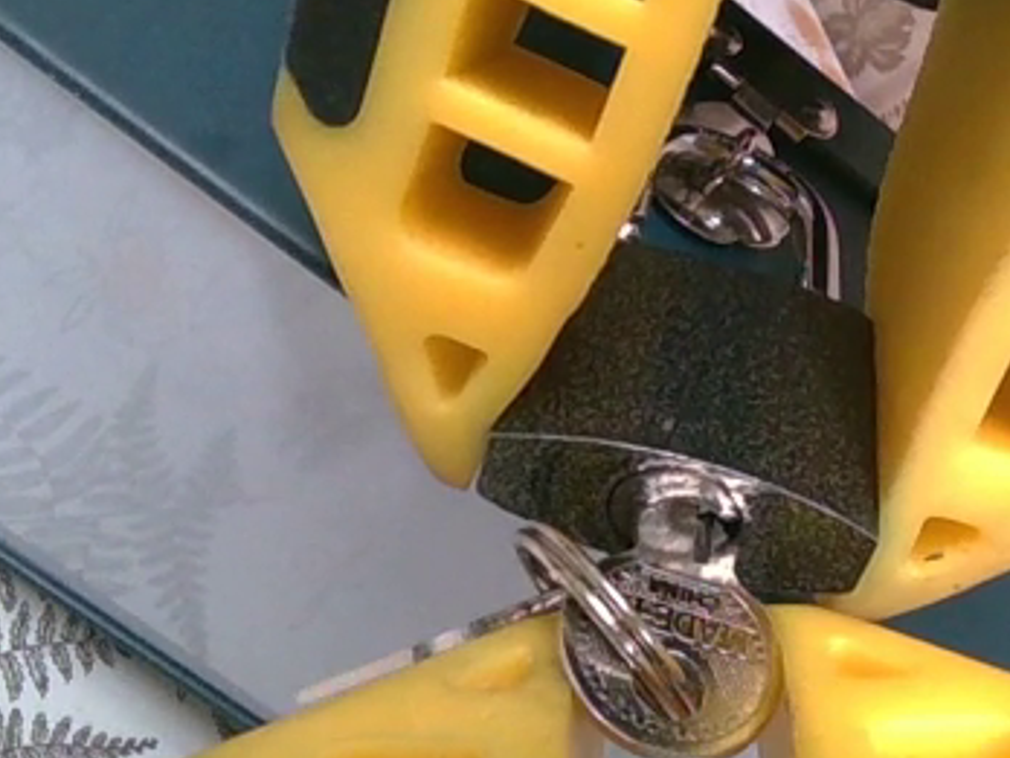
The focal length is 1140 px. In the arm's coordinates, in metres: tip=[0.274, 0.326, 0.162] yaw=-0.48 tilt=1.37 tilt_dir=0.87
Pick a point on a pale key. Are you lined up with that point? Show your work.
Pale key: pixel (700, 651)
Spot straight below the gripper: (678, 663)
Gap right in the picture ≈ -0.008 m
Gap up in the picture ≈ -0.006 m
Picture right, in the arm's axes = (cos(yaw), sin(yaw)) = (cos(-0.48), sin(-0.48)) = (0.887, -0.462)
Picture up, in the arm's axes = (-sin(yaw), cos(yaw)) = (0.462, 0.887)
Move = gap right * picture right + gap up * picture up = -0.008 * (0.887, -0.462) + (-0.006) * (0.462, 0.887) = (-0.010, -0.002) m
Target = tip + move = (0.274, 0.326) + (-0.010, -0.002) = (0.264, 0.324) m
Distance to move = sqrt((-0.010)^2 + (-0.002)^2) = 0.010 m
Lined up (within 0.02 m)? 0.010 < 0.02, so yes
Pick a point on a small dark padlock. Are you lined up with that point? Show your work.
Small dark padlock: pixel (700, 390)
Spot straight below the gripper: (678, 663)
Gap right in the picture ≈ -0.013 m
Gap up in the picture ≈ 0.014 m
Picture right, in the arm's axes = (cos(yaw), sin(yaw)) = (cos(-0.48), sin(-0.48)) = (0.887, -0.462)
Picture up, in the arm's axes = (-sin(yaw), cos(yaw)) = (0.462, 0.887)
Move = gap right * picture right + gap up * picture up = -0.013 * (0.887, -0.462) + 0.014 * (0.462, 0.887) = (-0.005, 0.018) m
Target = tip + move = (0.274, 0.326) + (-0.005, 0.018) = (0.269, 0.344) m
Distance to move = sqrt((-0.005)^2 + 0.018^2) = 0.019 m
Lined up (within 0.02 m)? 0.019 < 0.02, so yes
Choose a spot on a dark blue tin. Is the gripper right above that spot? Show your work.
Dark blue tin: pixel (79, 204)
Spot straight below the gripper: (678, 663)
Gap right in the picture ≈ -0.051 m
Gap up in the picture ≈ 0.048 m
Picture right, in the arm's axes = (cos(yaw), sin(yaw)) = (cos(-0.48), sin(-0.48)) = (0.887, -0.462)
Picture up, in the arm's axes = (-sin(yaw), cos(yaw)) = (0.462, 0.887)
Move = gap right * picture right + gap up * picture up = -0.051 * (0.887, -0.462) + 0.048 * (0.462, 0.887) = (-0.023, 0.066) m
Target = tip + move = (0.274, 0.326) + (-0.023, 0.066) = (0.251, 0.392) m
Distance to move = sqrt((-0.023)^2 + 0.066^2) = 0.070 m
Lined up (within 0.02 m)? 0.070 >= 0.02, so no
